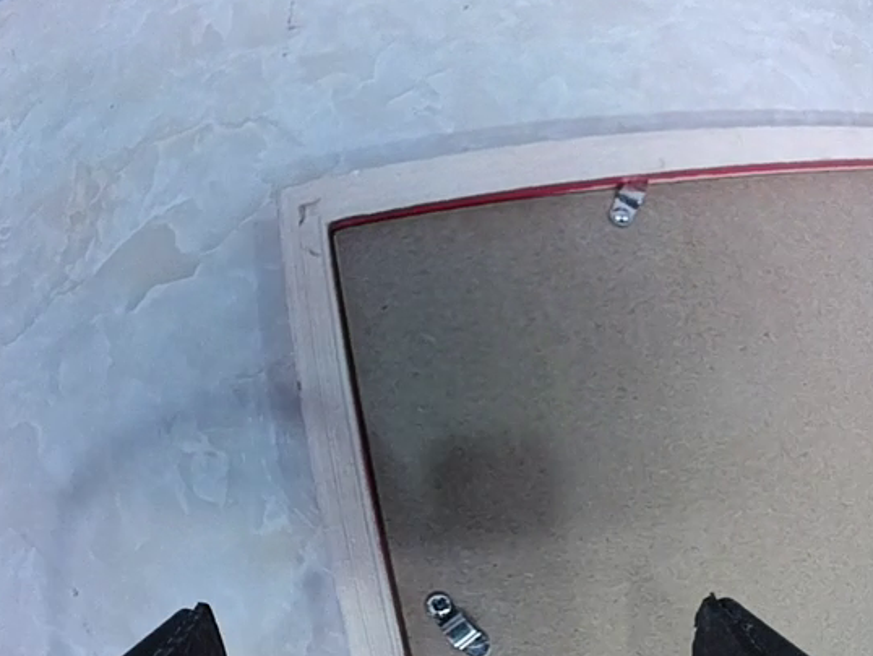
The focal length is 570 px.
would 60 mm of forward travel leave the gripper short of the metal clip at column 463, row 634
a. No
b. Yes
a

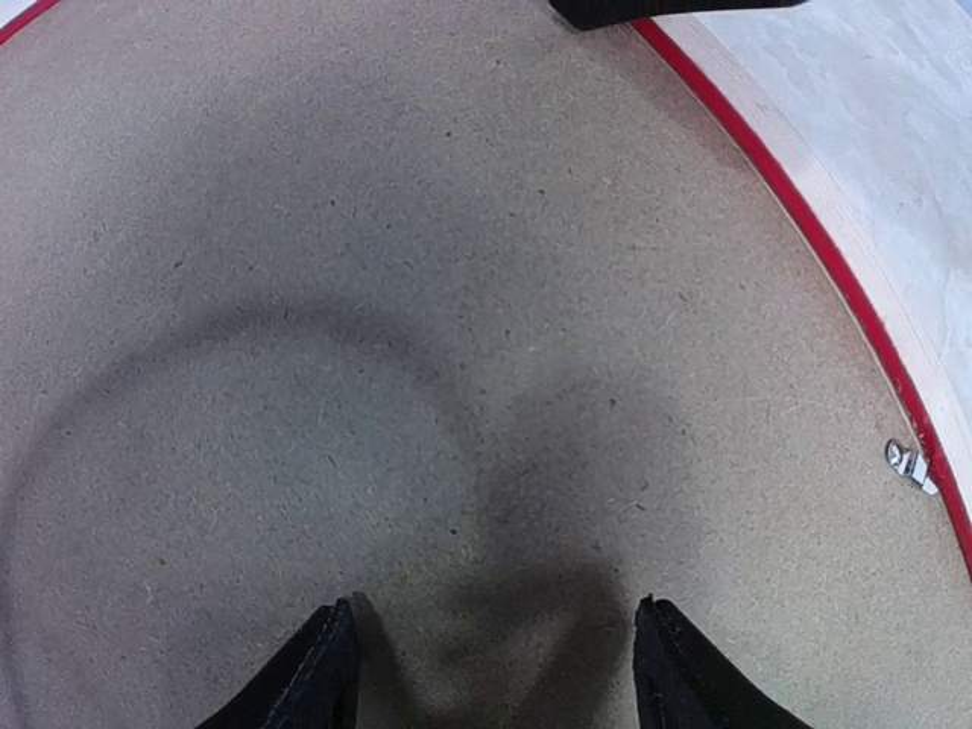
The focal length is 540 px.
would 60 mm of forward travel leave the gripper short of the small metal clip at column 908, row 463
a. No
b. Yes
a

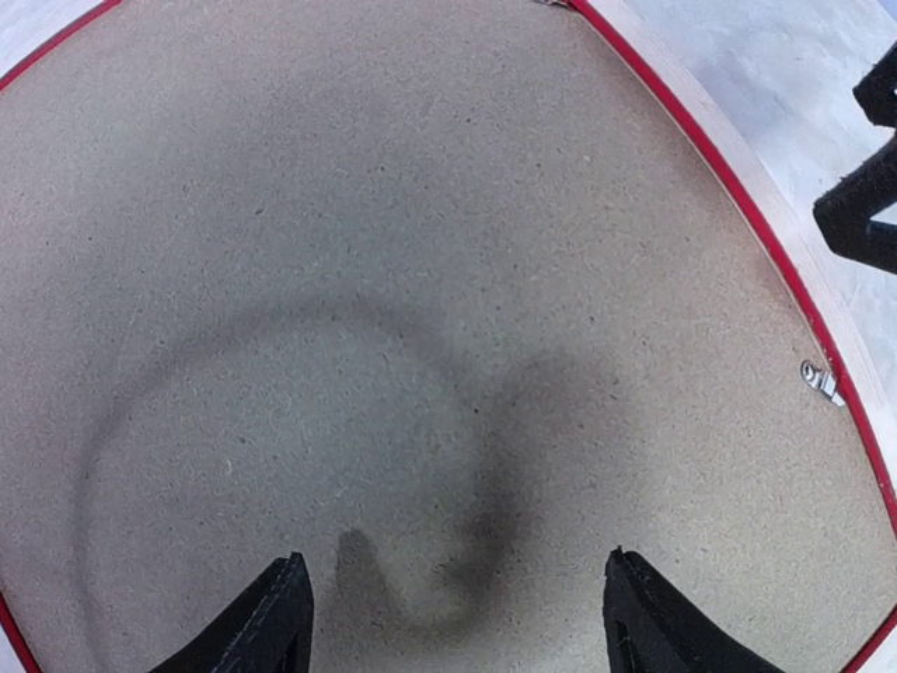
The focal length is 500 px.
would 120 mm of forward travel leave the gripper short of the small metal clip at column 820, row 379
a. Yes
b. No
b

